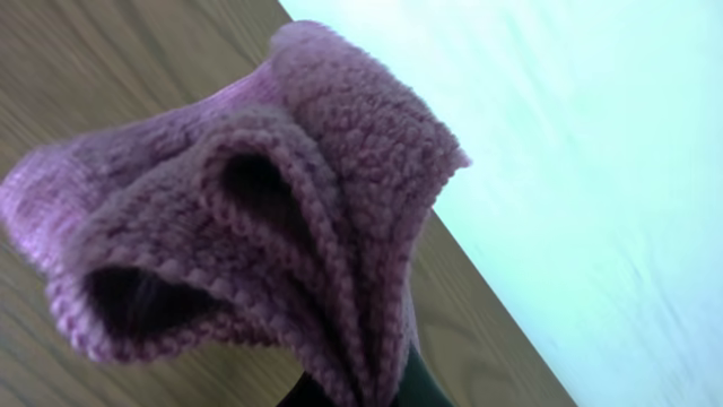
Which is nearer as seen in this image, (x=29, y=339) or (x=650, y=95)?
(x=29, y=339)

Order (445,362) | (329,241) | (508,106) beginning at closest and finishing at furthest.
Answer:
(329,241) < (508,106) < (445,362)

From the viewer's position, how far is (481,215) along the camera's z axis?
1.292ft

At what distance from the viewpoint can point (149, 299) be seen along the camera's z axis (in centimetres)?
8.0

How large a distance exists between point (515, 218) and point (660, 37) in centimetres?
19.1

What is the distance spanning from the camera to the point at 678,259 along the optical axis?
0.316 m

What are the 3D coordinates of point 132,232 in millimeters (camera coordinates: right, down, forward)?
(-45, 5, 71)

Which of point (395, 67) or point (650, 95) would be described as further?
point (395, 67)

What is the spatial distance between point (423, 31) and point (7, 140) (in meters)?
0.283

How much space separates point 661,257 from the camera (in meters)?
0.323

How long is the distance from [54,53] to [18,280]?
128 mm

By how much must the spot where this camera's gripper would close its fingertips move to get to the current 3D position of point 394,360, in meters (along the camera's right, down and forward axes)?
(0.006, -0.006, -0.029)

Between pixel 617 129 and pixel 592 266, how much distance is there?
15.4cm

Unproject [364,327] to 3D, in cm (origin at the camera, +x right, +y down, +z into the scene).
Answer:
(0.0, 2.4, 7.1)

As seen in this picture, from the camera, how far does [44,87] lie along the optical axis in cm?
20.2

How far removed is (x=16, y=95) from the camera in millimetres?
194

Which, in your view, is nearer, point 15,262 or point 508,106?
point 15,262

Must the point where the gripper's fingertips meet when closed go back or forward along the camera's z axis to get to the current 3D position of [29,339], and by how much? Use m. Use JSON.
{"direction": "forward", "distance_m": 0.085}

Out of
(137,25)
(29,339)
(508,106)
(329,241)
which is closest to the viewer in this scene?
(329,241)

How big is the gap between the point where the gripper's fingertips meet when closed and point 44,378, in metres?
0.188

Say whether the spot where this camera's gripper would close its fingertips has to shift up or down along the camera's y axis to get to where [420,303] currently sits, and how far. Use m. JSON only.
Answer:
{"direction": "down", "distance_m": 0.064}

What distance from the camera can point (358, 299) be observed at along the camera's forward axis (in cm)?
7.3

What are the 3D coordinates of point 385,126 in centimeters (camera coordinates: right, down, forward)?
(0.5, -1.8, 8.3)

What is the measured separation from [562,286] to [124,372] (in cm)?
40.5

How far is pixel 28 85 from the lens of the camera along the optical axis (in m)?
0.198

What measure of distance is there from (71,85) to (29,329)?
0.441 ft

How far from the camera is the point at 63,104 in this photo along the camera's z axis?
0.206 metres
